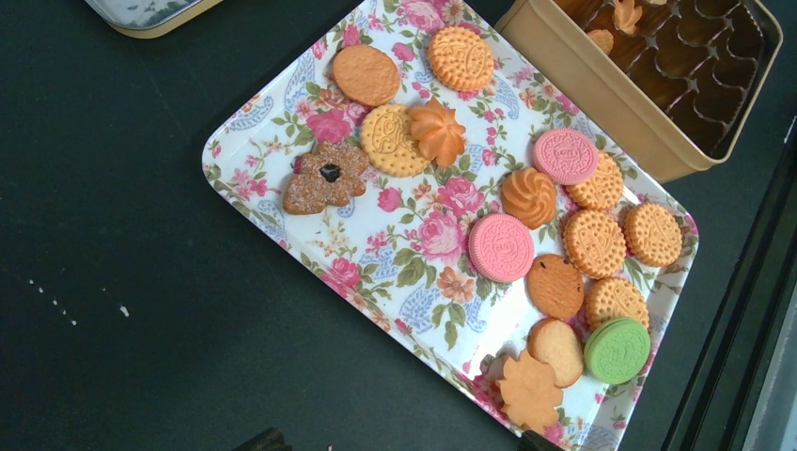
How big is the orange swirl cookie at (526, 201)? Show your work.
Physical size ~ 3.6 cm
Endpoints: (516, 217), (545, 175)
Size in the image = sqrt((545 - 516)**2 + (217 - 175)**2) = 51 px
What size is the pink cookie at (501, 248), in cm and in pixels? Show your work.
Physical size ~ 4.4 cm
Endpoints: (501, 213), (501, 282)
Size in the image = 282 - 213 = 69 px
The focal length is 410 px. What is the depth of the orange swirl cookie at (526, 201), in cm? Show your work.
Depth = focal length * physical size / size in the image = 410 * 3.6 / 51 = 28.9 cm
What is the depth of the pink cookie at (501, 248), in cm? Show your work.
Depth = focal length * physical size / size in the image = 410 * 4.4 / 69 = 26.1 cm
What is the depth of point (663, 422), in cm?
27.9
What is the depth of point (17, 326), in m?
0.182
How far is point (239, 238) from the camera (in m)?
0.220
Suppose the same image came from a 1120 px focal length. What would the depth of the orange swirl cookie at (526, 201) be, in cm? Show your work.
Depth = focal length * physical size / size in the image = 1120 * 3.6 / 51 = 79.1 cm
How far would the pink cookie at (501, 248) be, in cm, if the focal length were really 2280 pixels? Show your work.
Depth = focal length * physical size / size in the image = 2280 * 4.4 / 69 = 145.4 cm
